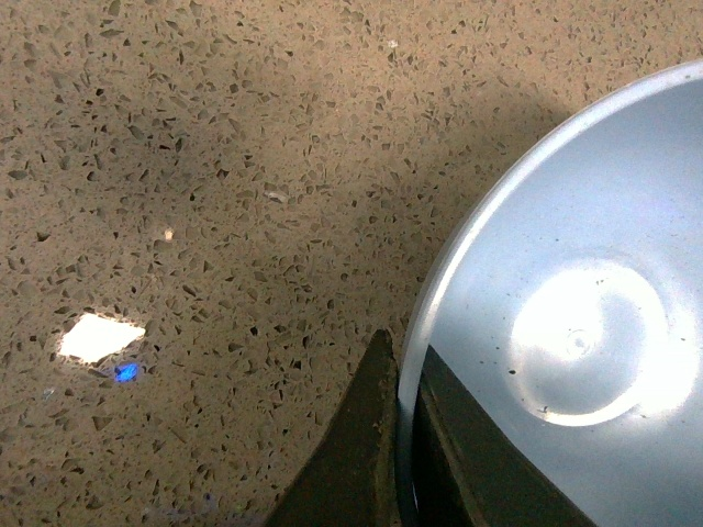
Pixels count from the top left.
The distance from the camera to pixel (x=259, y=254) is 109 millimetres.
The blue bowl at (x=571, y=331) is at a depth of 128 millimetres.
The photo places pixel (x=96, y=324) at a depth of 97 millimetres.
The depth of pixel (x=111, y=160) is 98 millimetres.
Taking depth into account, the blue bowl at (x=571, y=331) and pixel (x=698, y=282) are 39 millimetres apart.
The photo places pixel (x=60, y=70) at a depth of 95 millimetres.
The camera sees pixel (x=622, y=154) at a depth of 101 millimetres.
